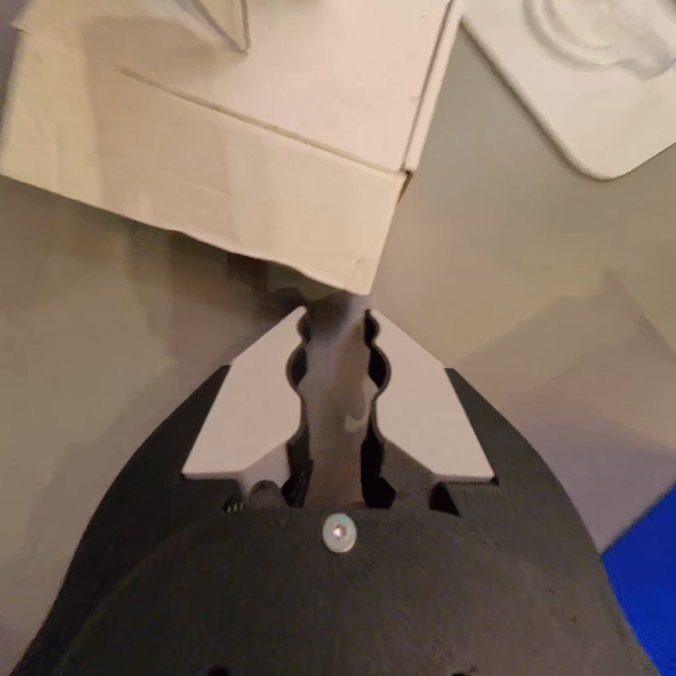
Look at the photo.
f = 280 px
Ranking pixel column 653, row 386 and pixel column 106, row 495 by distance from the camera, which comes out farther? -> pixel column 653, row 386
Pixel column 400, row 273 is how far from pixel column 653, row 386, in cm? Digits only. -> 16.7
Give an estimate of the distance between pixel column 365, row 466 and pixel column 557, row 24. (in cm) Digits only. -> 32.3
Say whether pixel column 257, row 428 sits closer to the lens than pixel column 365, row 466 does. -> Yes
Quick one: depth of pixel column 557, row 24, in cm? Digits only. -> 20.0
